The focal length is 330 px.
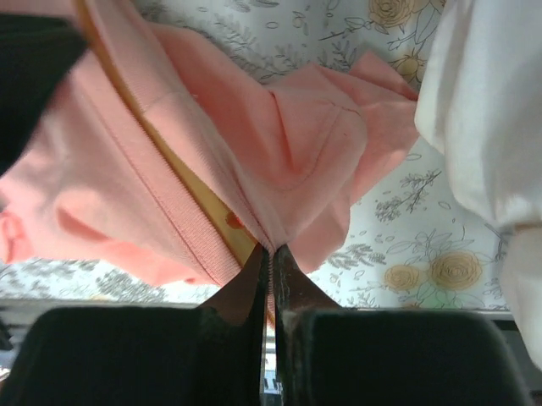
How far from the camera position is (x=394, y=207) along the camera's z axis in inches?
9.93

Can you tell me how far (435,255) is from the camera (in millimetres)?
263

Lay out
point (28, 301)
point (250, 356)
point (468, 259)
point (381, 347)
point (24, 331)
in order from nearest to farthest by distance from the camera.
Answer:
point (381, 347) → point (250, 356) → point (468, 259) → point (28, 301) → point (24, 331)

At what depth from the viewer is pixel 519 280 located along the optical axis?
0.12m

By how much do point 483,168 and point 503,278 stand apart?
2.27 inches

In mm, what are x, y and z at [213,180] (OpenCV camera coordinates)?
(-26, -11, 143)

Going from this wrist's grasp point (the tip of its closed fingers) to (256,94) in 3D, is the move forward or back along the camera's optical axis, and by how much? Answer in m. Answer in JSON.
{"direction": "forward", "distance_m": 0.057}

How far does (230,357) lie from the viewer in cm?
4.4

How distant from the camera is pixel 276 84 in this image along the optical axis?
21.9 cm

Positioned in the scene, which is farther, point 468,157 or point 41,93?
point 41,93

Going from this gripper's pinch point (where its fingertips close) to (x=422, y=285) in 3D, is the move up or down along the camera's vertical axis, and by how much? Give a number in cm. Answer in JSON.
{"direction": "down", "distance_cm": 4.8}

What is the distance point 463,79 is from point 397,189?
0.402ft

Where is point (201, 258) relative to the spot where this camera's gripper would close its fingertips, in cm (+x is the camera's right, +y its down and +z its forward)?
(-3.4, 0.6, 0.9)

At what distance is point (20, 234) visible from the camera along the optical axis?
31.4cm

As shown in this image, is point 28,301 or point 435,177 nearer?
point 435,177

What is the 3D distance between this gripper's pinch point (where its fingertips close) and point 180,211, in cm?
4.7

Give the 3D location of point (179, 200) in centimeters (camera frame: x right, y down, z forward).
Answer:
(-4.5, -0.3, 15.7)

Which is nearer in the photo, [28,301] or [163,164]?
[163,164]

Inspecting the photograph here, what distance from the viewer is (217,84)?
8.29 inches

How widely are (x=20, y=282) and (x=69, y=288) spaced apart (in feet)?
0.22

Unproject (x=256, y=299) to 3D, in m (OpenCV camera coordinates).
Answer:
(-0.005, 0.024, 0.086)

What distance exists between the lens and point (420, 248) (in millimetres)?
263

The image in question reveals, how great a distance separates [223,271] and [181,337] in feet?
0.41

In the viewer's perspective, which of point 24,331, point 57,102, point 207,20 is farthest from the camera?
point 24,331

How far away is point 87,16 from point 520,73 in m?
0.20

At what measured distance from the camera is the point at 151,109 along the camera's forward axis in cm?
15.0

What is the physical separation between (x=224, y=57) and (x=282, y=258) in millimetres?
152
